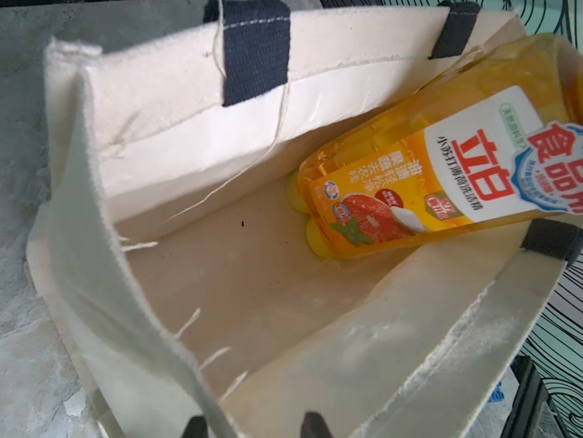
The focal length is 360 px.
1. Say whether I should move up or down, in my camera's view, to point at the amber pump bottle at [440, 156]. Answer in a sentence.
Nudge it up.
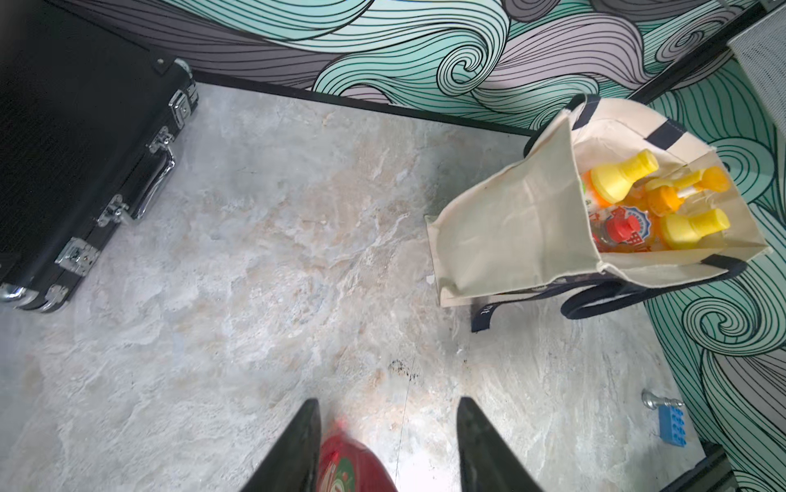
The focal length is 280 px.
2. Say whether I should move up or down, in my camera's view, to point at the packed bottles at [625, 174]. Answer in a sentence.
Nudge it up.
